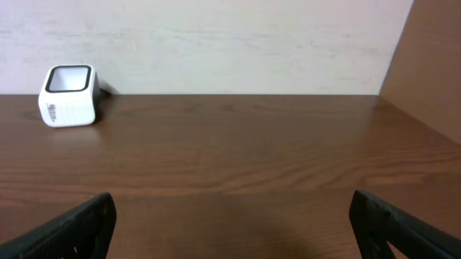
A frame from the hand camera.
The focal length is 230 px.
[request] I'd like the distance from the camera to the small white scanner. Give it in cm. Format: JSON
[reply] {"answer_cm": 42.2}
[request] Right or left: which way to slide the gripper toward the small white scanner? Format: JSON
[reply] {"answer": "left"}
